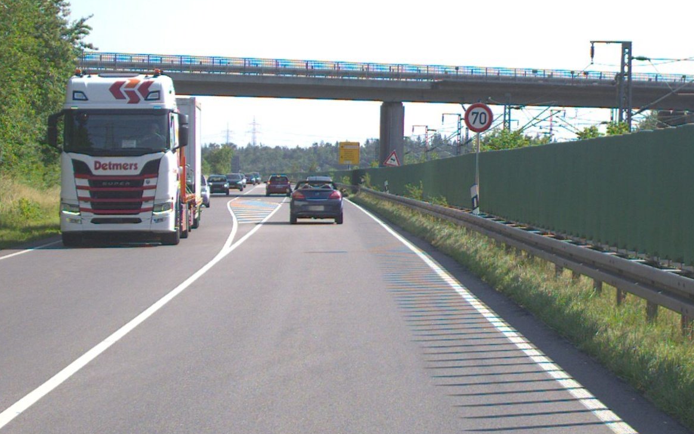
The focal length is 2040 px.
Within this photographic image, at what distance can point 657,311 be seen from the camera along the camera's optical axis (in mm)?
19937

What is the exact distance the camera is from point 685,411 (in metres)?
13.2

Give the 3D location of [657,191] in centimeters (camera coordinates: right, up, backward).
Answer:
(302, 24, -1985)

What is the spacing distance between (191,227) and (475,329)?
25165 mm

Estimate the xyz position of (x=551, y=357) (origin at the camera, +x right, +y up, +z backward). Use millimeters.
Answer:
(1702, -1162, -16981)

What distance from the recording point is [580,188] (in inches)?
1049

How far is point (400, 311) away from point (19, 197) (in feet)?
138

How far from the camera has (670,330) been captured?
18.4m

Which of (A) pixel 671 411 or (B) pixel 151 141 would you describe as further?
(B) pixel 151 141

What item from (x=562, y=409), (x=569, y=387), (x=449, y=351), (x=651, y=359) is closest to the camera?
(x=562, y=409)

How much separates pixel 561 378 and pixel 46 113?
65.1 meters

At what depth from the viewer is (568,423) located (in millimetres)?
12562

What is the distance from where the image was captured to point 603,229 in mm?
24270

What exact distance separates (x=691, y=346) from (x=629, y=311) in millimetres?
3647

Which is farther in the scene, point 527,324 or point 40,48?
point 40,48

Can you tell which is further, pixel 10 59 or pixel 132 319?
pixel 10 59

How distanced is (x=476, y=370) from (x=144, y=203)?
28.7 meters

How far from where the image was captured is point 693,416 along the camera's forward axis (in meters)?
12.9

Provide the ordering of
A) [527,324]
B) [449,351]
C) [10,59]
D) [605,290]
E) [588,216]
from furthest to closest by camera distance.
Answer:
1. [10,59]
2. [588,216]
3. [605,290]
4. [527,324]
5. [449,351]

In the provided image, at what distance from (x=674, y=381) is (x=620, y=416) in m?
1.58

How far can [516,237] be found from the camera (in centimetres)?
3292

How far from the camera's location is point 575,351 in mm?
17496

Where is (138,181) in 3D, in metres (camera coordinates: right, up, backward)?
(-4.50, 0.76, -44.14)
